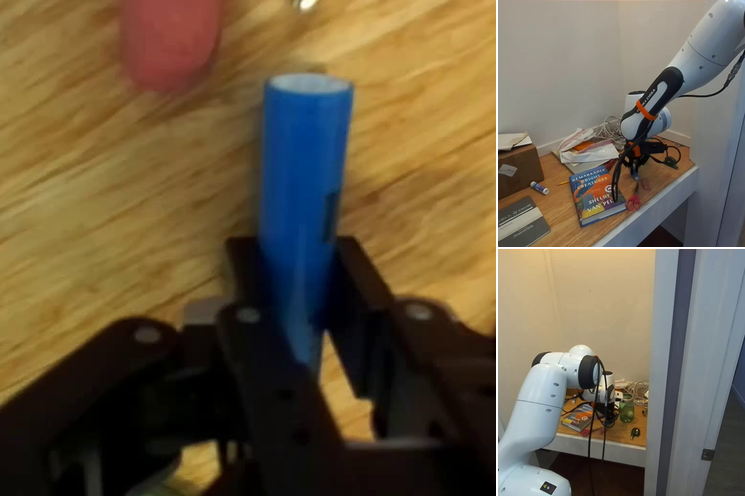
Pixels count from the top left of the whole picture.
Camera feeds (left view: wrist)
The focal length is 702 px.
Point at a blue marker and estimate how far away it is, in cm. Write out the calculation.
Location: (305, 157)
Edges: (260, 219), (335, 227)
Size in the image = sqrt((335 - 260)**2 + (227 - 219)**2) = 75 px
Physical size ~ 1.6 cm
Distance = focal length * physical size / size in the image = 702 * 1.6 / 75 = 15.0 cm
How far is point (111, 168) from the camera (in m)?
0.17
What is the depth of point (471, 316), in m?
0.19
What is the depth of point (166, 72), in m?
0.15
